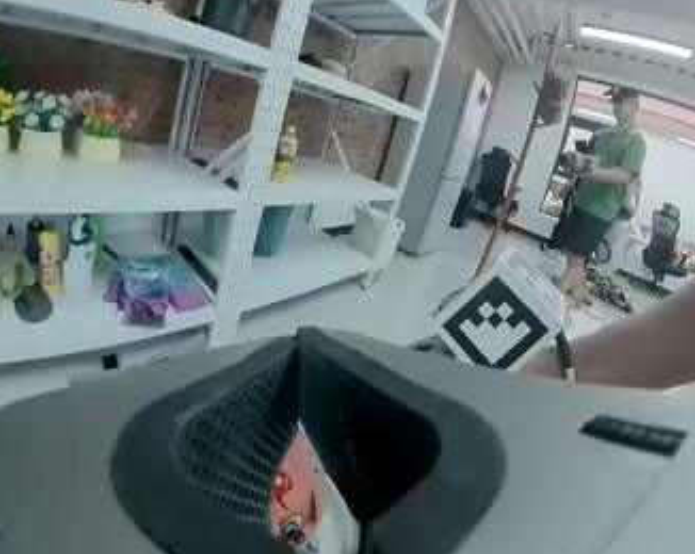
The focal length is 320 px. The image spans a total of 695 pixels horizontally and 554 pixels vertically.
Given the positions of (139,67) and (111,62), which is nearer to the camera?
(111,62)

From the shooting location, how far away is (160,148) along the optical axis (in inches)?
42.94

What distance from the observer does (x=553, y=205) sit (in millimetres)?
4972

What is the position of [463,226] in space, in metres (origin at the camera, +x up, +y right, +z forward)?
(0.625, 1.578, 4.334)

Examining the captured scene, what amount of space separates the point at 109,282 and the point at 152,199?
470 millimetres

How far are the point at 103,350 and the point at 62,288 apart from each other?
268 mm

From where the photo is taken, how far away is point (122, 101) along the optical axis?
0.969 metres

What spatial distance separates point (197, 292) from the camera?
1074 mm

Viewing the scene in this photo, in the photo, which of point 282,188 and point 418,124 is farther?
point 418,124

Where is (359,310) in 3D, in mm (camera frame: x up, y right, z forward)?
(-177, 63, 1790)

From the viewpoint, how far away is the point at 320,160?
1953 millimetres

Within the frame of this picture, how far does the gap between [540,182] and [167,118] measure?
543.5 centimetres

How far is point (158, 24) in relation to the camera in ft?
1.538

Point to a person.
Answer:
(606, 182)

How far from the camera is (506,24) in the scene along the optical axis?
2976 mm

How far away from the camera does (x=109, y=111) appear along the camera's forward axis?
25.79 inches

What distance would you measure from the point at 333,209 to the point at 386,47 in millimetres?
1314
